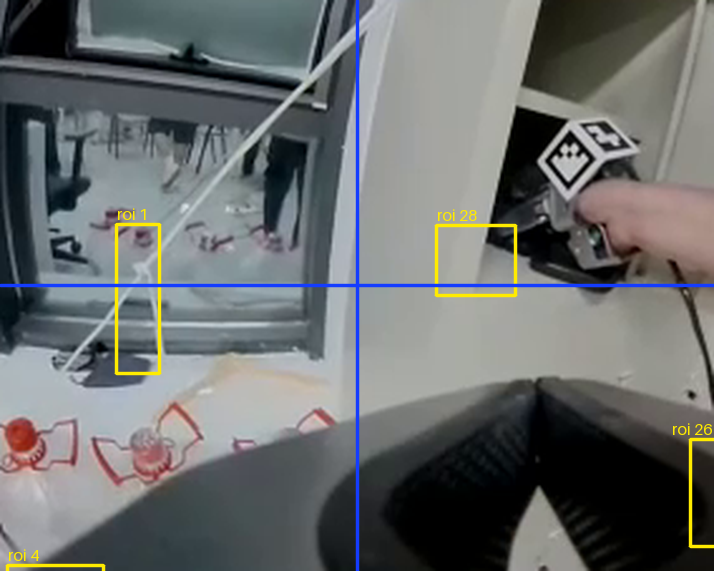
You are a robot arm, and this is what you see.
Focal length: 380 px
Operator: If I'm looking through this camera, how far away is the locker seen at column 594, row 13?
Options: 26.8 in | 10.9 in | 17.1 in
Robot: 17.1 in
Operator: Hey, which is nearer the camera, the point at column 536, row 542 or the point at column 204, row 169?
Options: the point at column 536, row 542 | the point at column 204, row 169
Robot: the point at column 536, row 542
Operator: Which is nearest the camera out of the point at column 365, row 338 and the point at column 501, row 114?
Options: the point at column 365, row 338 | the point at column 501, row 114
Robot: the point at column 501, row 114
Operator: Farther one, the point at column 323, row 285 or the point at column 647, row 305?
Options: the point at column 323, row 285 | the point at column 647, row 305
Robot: the point at column 323, row 285
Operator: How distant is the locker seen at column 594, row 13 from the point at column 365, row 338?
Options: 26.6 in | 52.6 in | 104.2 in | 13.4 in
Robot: 26.6 in
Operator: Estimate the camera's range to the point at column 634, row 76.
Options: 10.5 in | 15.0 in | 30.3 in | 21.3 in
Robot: 15.0 in
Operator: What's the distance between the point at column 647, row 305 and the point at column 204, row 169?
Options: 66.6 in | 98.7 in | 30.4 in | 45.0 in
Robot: 45.0 in
